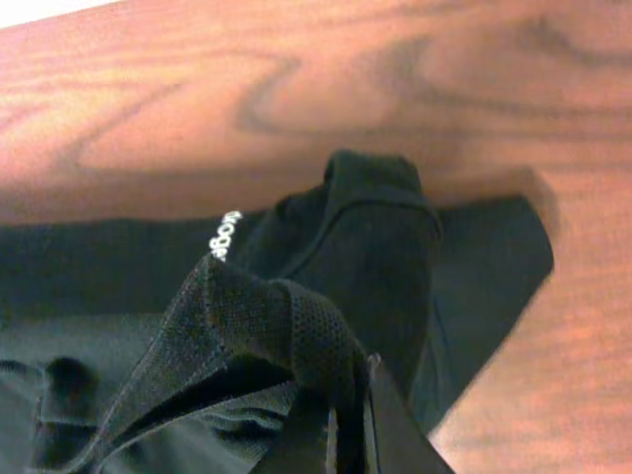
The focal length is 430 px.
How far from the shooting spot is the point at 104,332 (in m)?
0.259

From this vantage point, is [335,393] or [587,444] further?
[587,444]

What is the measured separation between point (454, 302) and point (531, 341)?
4.6 cm

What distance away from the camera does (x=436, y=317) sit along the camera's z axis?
21.2 cm

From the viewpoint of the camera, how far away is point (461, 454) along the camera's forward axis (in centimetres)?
22.2

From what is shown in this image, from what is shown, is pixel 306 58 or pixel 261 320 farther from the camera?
pixel 306 58

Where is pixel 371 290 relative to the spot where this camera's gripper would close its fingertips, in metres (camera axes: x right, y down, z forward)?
(0.020, -0.009, 0.107)

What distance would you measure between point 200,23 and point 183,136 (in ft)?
0.237

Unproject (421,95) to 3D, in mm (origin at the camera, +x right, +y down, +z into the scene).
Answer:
(59, -79, 232)

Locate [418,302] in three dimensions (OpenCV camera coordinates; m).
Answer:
(0.049, 0.031, 0.202)

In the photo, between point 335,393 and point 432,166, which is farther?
point 432,166

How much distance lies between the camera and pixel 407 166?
228 millimetres

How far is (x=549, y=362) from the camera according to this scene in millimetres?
211

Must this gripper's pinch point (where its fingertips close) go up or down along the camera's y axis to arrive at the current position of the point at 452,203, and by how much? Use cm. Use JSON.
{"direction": "up", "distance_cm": 5.3}

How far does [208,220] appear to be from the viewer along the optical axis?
265 millimetres

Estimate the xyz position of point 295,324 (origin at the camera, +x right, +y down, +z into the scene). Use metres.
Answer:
(-0.004, 0.018, 0.090)

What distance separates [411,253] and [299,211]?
6.5cm

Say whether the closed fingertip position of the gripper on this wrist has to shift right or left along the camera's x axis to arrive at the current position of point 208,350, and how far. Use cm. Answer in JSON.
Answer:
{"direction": "left", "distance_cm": 3.1}

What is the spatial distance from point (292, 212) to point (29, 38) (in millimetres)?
241

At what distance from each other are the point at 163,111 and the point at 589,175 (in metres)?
0.252

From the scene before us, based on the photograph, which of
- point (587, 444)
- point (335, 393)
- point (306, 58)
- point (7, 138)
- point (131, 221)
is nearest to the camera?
point (335, 393)

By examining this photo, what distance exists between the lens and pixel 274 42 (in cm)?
25.9

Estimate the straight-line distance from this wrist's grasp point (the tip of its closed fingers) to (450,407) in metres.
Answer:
0.147

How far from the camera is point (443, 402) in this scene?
0.706ft

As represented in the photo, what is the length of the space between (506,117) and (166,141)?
0.672 feet

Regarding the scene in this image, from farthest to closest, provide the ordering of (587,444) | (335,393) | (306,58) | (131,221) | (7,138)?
(7,138), (131,221), (306,58), (587,444), (335,393)

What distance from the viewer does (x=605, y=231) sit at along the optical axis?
0.204 metres
